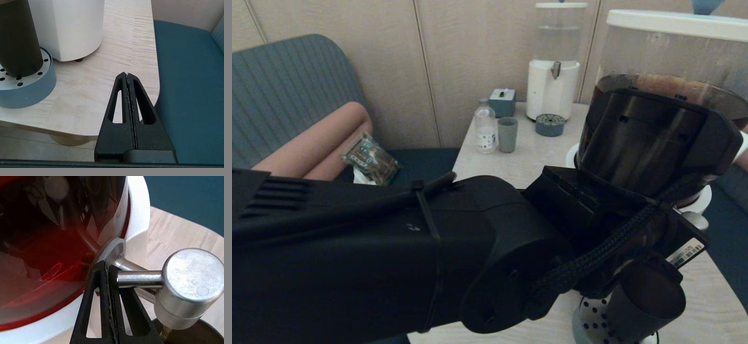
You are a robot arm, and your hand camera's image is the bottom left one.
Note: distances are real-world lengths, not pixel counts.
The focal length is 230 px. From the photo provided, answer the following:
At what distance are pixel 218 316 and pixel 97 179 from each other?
1.064 feet

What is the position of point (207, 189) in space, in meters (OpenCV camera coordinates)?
(0.341, -0.256, 0.894)

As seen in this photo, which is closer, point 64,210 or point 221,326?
point 64,210

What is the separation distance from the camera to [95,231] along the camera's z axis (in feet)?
0.38

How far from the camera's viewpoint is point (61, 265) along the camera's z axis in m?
0.11

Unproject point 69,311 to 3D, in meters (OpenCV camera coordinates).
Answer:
(-0.023, 0.028, 0.121)

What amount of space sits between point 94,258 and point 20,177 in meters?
0.06

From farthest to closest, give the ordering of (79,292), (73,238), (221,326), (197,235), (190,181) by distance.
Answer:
1. (190,181)
2. (197,235)
3. (221,326)
4. (79,292)
5. (73,238)

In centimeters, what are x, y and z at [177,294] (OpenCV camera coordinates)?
(2.5, 1.3, 8.9)

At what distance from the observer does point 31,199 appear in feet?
0.27

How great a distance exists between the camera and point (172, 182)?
92.4 cm

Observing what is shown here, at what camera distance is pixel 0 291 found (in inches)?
3.85

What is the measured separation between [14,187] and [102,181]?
4.3 cm

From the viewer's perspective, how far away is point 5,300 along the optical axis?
104 mm

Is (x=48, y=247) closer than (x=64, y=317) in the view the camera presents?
Yes

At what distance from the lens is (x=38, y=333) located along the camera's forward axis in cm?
11.6

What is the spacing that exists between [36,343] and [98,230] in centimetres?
6.8

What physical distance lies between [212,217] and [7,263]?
84.0cm

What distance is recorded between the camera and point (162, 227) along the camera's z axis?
0.43 metres

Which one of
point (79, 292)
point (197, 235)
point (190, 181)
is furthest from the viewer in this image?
point (190, 181)

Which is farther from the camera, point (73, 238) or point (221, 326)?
point (221, 326)

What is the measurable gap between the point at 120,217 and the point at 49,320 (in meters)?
0.07

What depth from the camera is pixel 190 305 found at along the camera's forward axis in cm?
9.1
